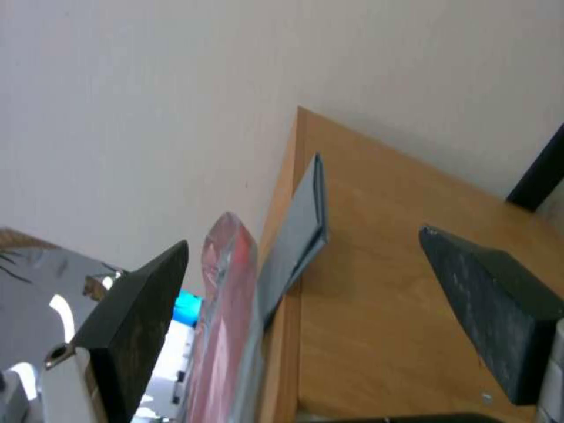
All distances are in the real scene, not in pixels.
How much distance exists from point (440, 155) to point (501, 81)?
0.379 feet

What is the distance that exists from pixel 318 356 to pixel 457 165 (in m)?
0.446

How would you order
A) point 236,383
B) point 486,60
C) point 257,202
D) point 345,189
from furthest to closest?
point 257,202
point 486,60
point 345,189
point 236,383

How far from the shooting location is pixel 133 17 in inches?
16.54

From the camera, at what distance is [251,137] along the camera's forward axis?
49.6 cm

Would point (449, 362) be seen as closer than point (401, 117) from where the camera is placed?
Yes

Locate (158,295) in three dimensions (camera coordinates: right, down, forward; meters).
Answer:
(-0.042, 0.021, 0.098)

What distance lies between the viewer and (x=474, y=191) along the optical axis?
1.462 feet

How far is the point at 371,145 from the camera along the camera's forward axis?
42.4 centimetres

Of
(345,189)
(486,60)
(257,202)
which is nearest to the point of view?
(345,189)

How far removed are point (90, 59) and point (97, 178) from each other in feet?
0.568

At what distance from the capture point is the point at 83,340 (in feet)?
0.236

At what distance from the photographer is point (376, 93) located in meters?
0.454

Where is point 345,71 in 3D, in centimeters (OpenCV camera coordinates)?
(9.6, -16.4, 44.2)

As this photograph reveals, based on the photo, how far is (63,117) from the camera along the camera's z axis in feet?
1.624

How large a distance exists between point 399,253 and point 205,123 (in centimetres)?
35.2

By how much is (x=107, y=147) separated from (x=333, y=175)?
1.387 feet

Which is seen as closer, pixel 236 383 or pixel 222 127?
pixel 236 383

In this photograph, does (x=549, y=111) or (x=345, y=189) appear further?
(x=549, y=111)

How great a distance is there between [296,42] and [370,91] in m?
0.129

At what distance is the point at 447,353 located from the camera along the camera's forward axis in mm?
221

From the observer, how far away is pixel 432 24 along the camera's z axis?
0.409 m

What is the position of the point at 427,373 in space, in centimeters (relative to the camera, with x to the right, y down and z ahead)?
(10.4, 8.6, 20.5)
